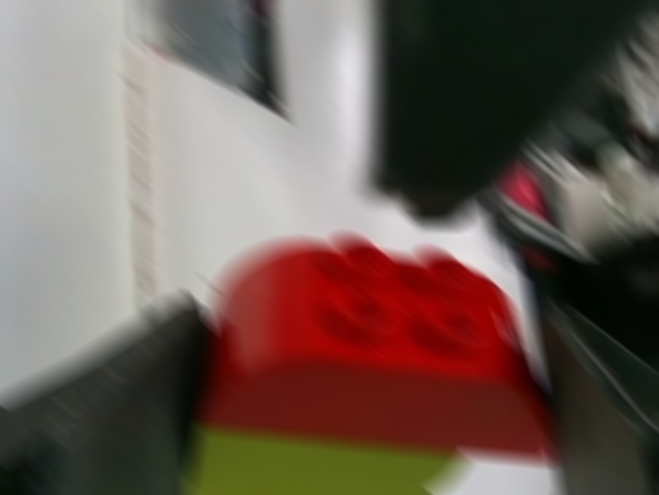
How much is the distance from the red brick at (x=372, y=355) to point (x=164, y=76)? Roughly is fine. 329 millimeters
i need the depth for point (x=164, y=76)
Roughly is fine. 423 millimeters
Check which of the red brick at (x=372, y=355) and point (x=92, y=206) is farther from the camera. point (x=92, y=206)
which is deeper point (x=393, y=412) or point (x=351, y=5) point (x=351, y=5)
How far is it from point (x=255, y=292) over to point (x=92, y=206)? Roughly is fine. 243 millimeters
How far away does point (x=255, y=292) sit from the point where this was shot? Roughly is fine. 141 millimeters
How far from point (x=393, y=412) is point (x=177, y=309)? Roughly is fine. 43 millimeters
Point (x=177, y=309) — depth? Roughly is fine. 144 millimeters
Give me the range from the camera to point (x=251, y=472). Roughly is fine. 142 millimeters
